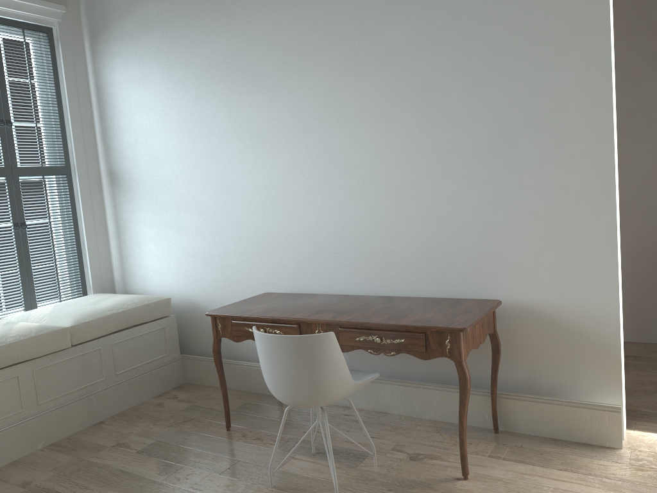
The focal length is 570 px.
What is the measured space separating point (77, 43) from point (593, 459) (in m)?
4.20

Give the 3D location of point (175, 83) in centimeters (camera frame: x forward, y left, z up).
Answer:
(377, 101, 108)

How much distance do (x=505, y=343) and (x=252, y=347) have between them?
1.65 metres

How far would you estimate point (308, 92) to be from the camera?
3.24 m

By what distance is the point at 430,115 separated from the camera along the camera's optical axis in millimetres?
2887

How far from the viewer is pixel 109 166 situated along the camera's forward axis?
4.23m

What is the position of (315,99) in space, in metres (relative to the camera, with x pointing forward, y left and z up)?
(3.23, 0.07, 0.83)

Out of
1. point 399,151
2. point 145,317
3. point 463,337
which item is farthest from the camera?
point 145,317

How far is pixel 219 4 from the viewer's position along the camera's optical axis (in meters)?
3.49

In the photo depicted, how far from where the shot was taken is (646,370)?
3.46m

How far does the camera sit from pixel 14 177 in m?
3.74

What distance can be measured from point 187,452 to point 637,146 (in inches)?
135

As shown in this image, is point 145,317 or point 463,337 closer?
point 463,337

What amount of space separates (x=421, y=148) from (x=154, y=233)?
211 centimetres

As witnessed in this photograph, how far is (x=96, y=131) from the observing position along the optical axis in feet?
14.0

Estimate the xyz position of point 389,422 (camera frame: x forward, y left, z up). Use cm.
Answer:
(302, -32, -94)

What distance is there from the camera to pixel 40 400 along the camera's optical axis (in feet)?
10.1

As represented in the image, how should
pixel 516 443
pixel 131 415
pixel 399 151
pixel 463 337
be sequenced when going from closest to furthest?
pixel 463 337 < pixel 516 443 < pixel 399 151 < pixel 131 415

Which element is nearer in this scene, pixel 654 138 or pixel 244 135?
pixel 244 135

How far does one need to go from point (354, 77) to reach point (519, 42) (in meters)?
0.87

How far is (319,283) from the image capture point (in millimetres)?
3382

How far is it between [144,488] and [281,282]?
4.64 ft

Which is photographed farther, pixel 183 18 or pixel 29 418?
pixel 183 18
